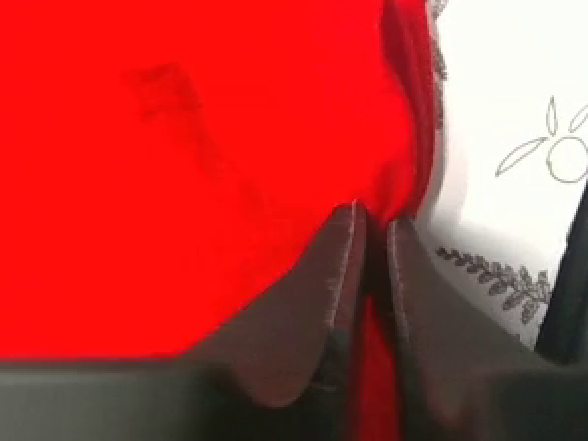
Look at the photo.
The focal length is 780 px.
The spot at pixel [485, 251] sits 14.8 centimeters from the camera.
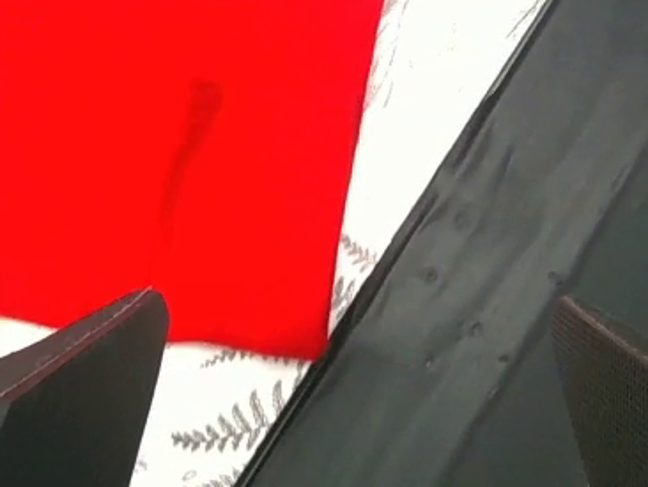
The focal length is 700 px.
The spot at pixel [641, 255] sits 27.7 centimeters from the camera.
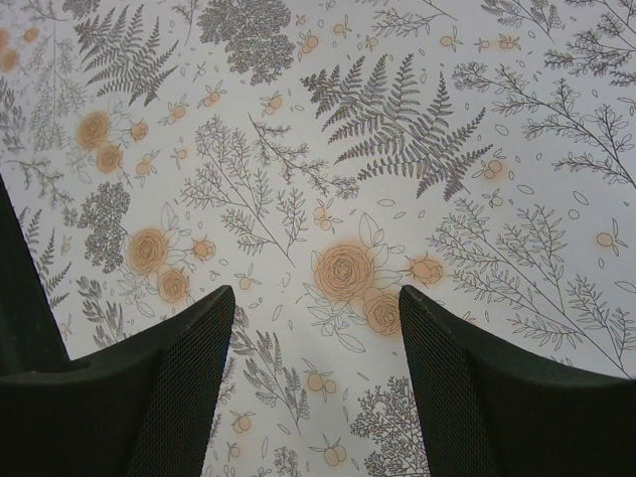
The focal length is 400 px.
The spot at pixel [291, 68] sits 33.0 centimeters from the camera.
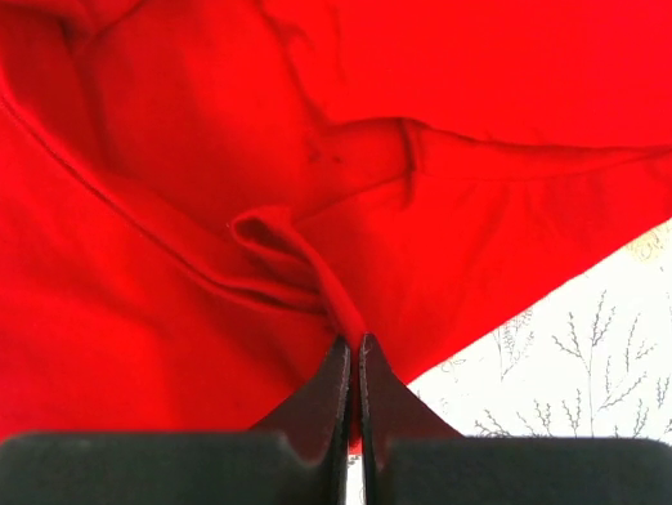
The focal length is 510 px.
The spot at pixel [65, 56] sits 18.5 centimeters from the camera.
